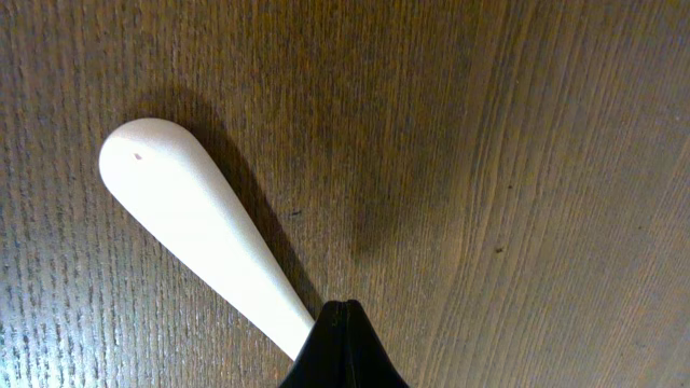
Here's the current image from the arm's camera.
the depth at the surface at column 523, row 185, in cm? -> 12.1 centimetres
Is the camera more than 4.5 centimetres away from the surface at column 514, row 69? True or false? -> true
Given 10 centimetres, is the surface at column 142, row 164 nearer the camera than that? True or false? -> true
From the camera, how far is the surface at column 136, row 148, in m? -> 0.075 metres
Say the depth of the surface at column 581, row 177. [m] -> 0.129 metres
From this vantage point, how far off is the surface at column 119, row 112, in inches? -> 3.1 inches
